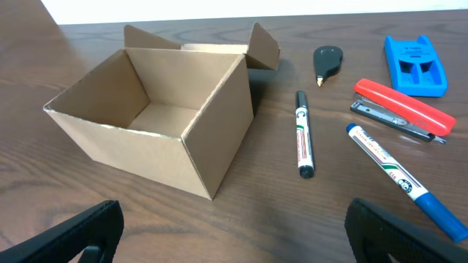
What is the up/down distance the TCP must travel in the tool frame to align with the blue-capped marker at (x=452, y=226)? 7.5 centimetres down.
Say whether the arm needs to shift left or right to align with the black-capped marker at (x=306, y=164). Right.
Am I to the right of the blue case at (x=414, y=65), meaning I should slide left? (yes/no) No.
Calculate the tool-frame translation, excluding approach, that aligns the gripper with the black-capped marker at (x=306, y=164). 7.7 centimetres right, 6.4 centimetres down.
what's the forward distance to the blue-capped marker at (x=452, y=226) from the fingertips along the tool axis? 6.7 centimetres.
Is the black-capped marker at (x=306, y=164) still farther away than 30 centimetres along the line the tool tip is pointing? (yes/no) No.
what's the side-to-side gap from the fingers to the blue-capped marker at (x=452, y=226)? 17.3 centimetres right.
